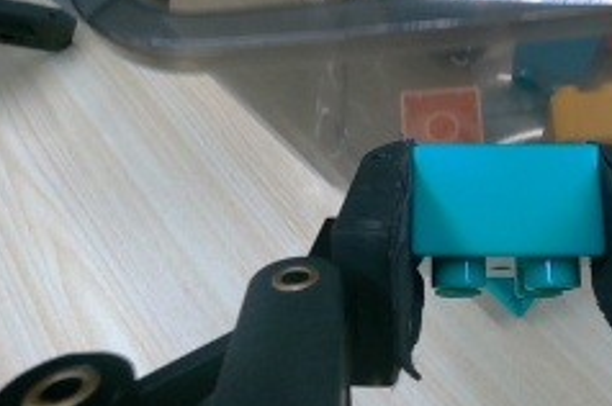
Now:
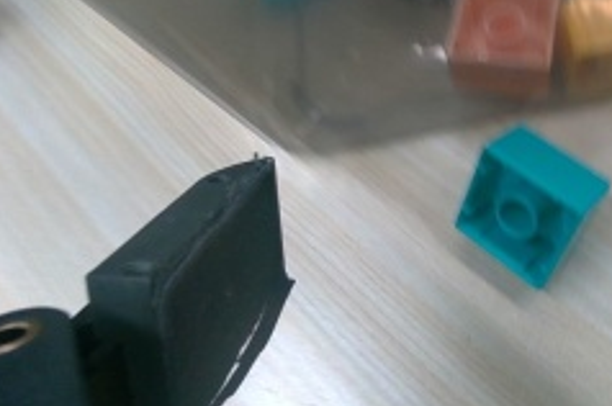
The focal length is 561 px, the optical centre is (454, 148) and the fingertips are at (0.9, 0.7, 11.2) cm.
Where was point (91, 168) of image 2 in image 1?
[163, 176]
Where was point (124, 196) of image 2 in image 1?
[191, 203]
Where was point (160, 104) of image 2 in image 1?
[223, 127]
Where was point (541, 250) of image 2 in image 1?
[523, 288]
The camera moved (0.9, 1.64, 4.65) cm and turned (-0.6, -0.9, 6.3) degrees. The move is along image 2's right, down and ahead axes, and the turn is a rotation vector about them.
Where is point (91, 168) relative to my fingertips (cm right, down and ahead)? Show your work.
In image 1: (163, 176)
Lens distortion: small
Corrected for the turn = (163, 176) rotated by (0.6, 0.9, -6.3) degrees = (179, 201)
Shift in x = 179 − 91 = 88 px
Pixels from centre = 179 − 454 = -275 px
Depth = (focal length × move right − pixels from centre × move ahead) ÷ shift = (561 × 0.9 − (-275) × 4.65) ÷ 88 = (504.9 − (-1278.75)) ÷ 88 = 1783.65 ÷ 88 = 20.3 cm
Right of the camera = (x − centre x) × depth ÷ focal length = (91 − 454) × 20.3 ÷ 561 = -13.1 cm
Down from the camera = (y − centre y) × depth ÷ focal length = (168 − 148) × 20.3 ÷ 561 = 0.7 cm
From the fingertips = (right, down, depth) − fingertips = (-13.1, 0.7, 20.3) − (0.9, 0.7, 11.2) = (-14.0, 0.0, 9.1) cm
Between the fingers? no
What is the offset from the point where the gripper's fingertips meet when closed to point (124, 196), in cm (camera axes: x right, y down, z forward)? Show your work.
In image 1: (191, 203)
Lens distortion: small
Corrected for the turn = (191, 203) rotated by (0.6, 0.9, -6.3) degrees = (209, 225)
Shift in x = 209 − 124 = 85 px
Pixels from centre = 209 − 454 = -245 px
Depth = (focal length × move right − pixels from centre × move ahead) ÷ shift = (561 × 0.9 − (-245) × 4.65) ÷ 85 = (504.9 − (-1139.25)) ÷ 85 = 1644.15 ÷ 85 = 19.3 cm
Right of the camera = (x − centre x) × depth ÷ focal length = (124 − 454) × 19.3 ÷ 561 = -11.4 cm
Down from the camera = (y − centre y) × depth ÷ focal length = (196 − 148) × 19.3 ÷ 561 = 1.7 cm
From the fingertips = (right, down, depth) − fingertips = (-11.4, 1.7, 19.3) − (0.9, 0.7, 11.2) = (-12.3, 1.0, 8.1) cm
Between the fingers? no
